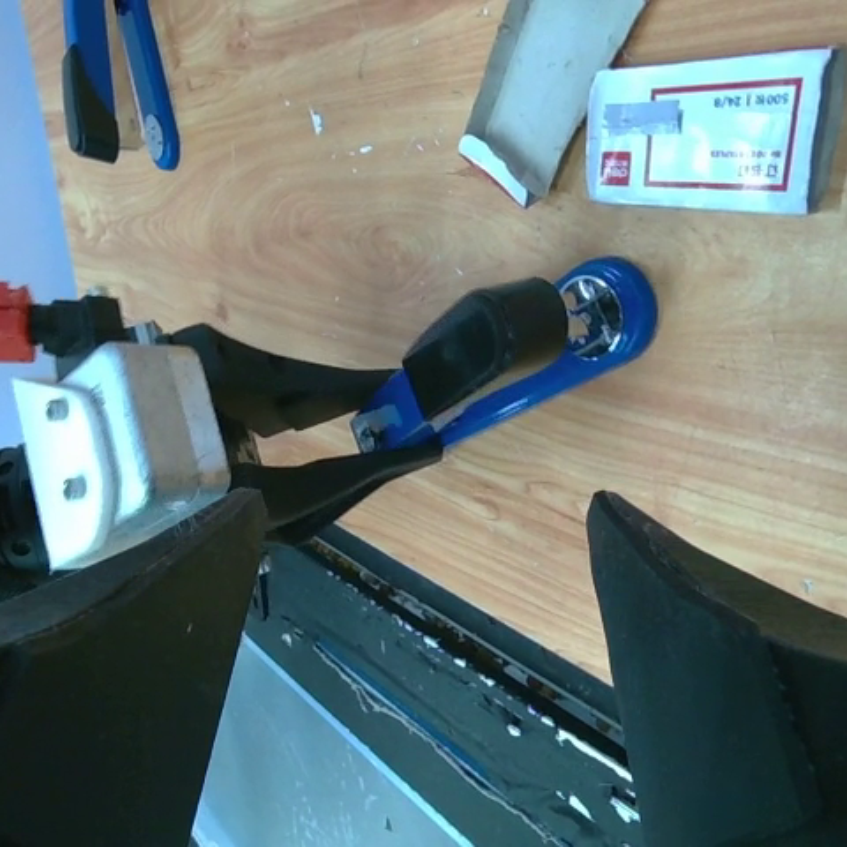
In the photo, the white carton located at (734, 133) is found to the right of the gripper.
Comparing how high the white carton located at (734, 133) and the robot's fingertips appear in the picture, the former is higher.
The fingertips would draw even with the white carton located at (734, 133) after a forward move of 0.09 meters.
